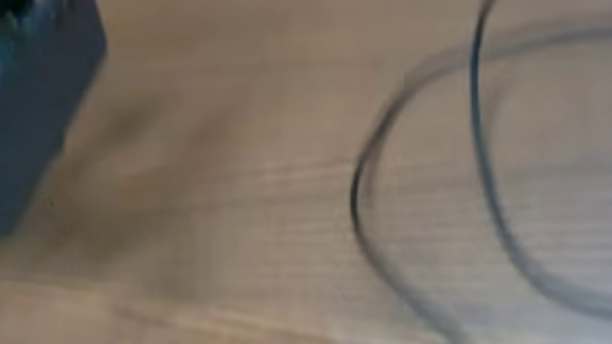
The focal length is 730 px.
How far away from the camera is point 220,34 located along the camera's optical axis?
622mm

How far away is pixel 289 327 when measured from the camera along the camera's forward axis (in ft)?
1.483

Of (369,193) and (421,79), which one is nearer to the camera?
(369,193)

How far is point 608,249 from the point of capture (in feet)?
1.348

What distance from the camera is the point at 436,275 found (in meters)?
0.436

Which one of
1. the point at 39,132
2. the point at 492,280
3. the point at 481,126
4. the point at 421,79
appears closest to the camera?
the point at 39,132

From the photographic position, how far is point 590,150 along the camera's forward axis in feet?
1.461

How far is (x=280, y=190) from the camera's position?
1.672 ft

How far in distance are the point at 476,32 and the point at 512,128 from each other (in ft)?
0.293

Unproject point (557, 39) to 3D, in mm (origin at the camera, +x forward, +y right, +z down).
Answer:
(496, 169, -90)

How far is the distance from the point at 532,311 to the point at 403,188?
11.3 cm

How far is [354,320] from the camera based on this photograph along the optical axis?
1.441 ft

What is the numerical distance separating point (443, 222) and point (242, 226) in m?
0.138

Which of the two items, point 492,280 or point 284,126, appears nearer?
point 492,280

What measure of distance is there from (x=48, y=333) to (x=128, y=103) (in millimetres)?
206

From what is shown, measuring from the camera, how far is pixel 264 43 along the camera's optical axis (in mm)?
597

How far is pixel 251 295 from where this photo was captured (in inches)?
18.63

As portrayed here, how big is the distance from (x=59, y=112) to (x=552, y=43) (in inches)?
12.74

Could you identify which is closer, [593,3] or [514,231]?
[514,231]

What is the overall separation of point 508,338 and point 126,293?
0.847 ft

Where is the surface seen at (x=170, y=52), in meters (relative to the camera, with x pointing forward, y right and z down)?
(0.635, -0.121, -0.107)

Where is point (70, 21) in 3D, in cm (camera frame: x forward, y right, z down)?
(39.5, -13.3, -8.5)

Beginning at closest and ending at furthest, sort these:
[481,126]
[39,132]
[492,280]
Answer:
[39,132] < [492,280] < [481,126]
